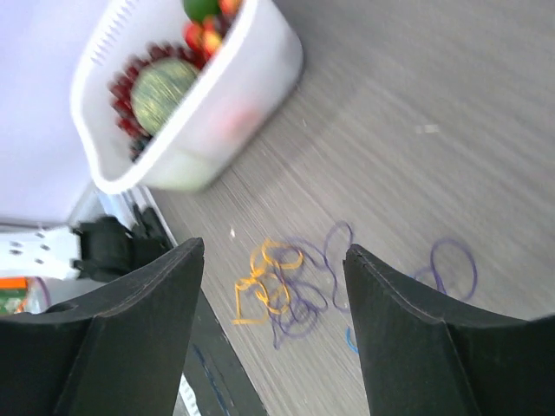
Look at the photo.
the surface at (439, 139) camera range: 355 millimeters
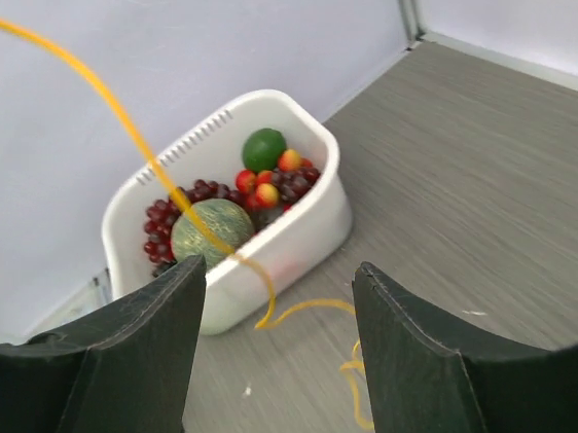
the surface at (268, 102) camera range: 611 millimeters
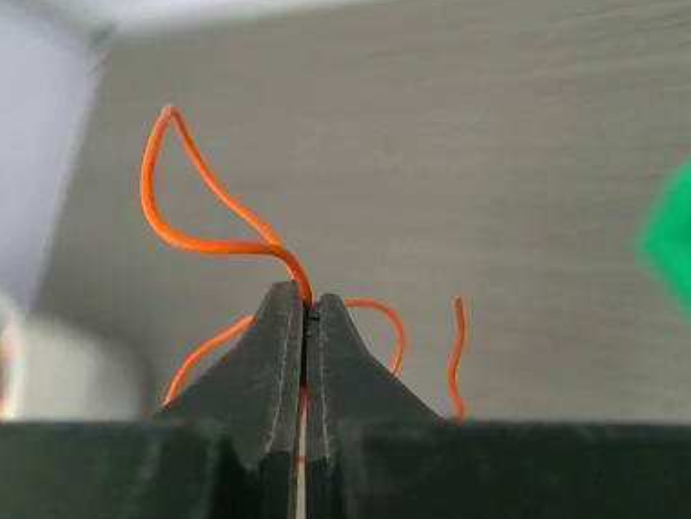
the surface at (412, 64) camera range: 544 millimeters
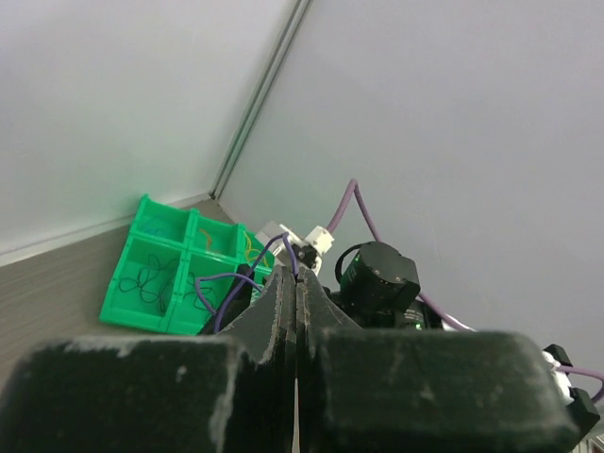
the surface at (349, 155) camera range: 860 millimeters
